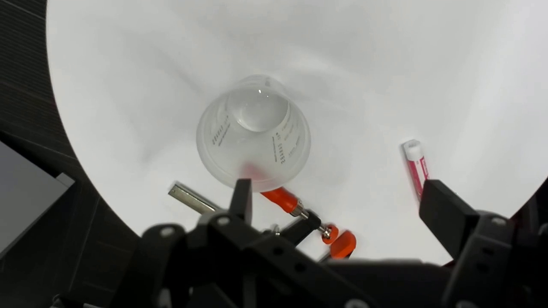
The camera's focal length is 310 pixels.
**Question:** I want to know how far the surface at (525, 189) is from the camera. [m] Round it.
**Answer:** 0.42 metres

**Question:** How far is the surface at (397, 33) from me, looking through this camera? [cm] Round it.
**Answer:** 32 centimetres

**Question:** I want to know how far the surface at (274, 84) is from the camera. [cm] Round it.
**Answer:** 34 centimetres

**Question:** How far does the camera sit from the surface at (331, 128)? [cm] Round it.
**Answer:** 37 centimetres

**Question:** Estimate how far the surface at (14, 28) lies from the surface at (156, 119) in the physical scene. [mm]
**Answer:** 935 millimetres

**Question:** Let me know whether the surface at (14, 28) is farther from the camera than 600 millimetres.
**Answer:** Yes

